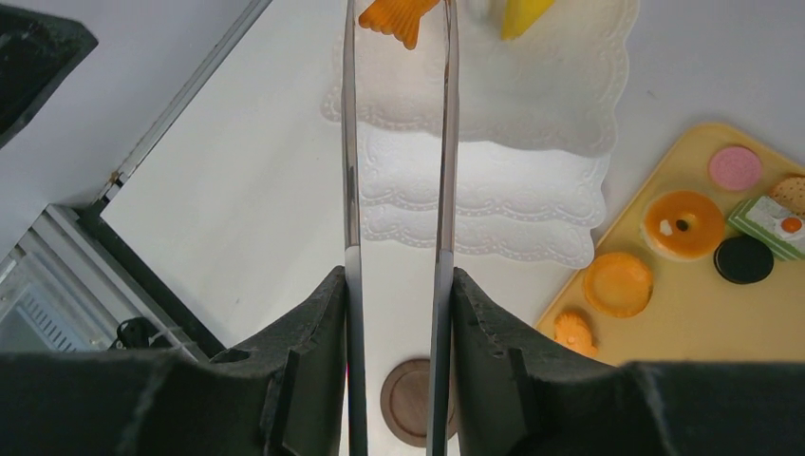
1. Measuring the round orange toy tart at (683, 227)'s sideways offset from the gripper along the camera's left-to-right axis, is it positive or negative?
Positive.
2. Would a rightward sideways sweep of the gripper, in the camera's view, be the direction that could clip the round orange toy tart?
Yes.
3. Which side edge of the image is the black round not close to, left or right?
Left.
4. Splitting the image down the middle, would the right piece hold less or more of the black round than the left piece?
More.
